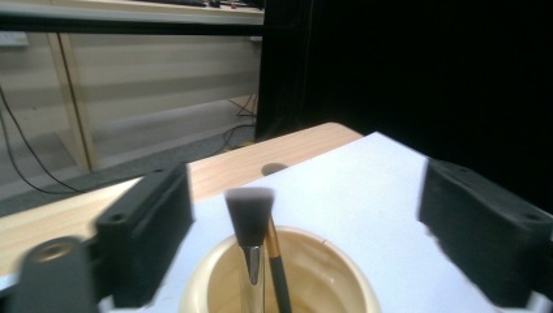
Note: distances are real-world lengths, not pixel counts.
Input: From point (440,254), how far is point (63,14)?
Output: 949mm
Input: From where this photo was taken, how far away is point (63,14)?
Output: 712mm
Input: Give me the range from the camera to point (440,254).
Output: 306mm
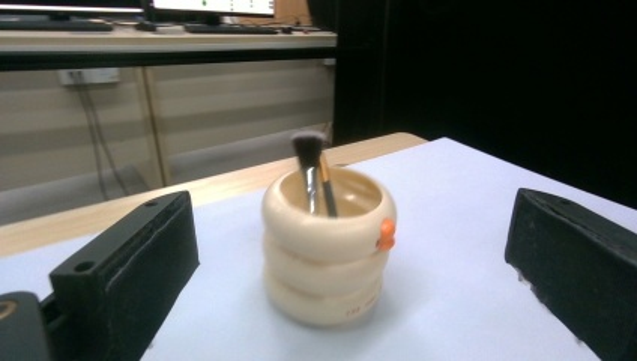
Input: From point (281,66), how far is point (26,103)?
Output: 998mm
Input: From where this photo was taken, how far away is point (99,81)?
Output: 1139mm
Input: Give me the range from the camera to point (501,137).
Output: 1058mm
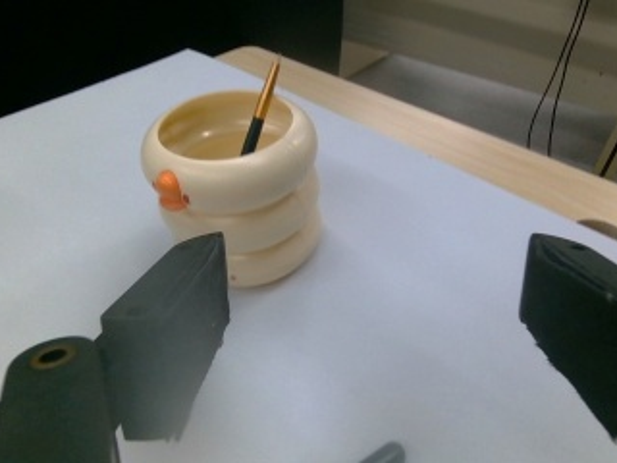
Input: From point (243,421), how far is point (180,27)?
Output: 1014mm
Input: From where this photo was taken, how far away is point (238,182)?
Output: 218mm
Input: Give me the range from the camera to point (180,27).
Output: 1008mm
